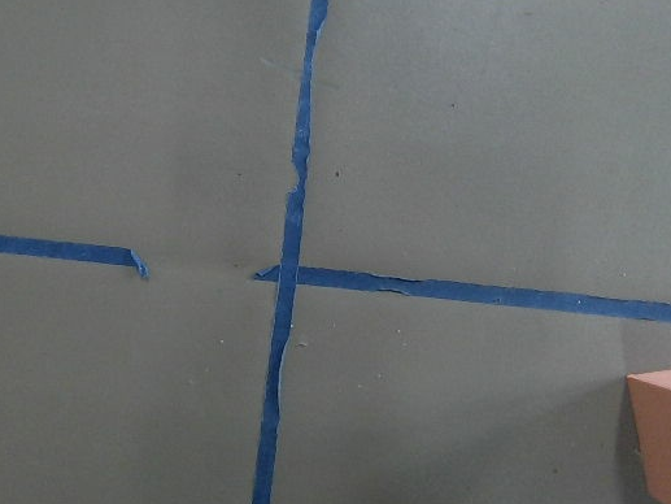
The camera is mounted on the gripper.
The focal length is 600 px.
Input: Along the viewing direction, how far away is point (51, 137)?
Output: 34.1 centimeters
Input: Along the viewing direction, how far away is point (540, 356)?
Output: 31.6 centimeters
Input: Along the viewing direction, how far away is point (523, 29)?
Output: 32.7 centimeters
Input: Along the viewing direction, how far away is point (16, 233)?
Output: 33.8 centimeters
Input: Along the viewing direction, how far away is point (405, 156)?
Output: 32.7 centimeters
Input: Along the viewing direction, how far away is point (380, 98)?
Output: 33.0 centimeters
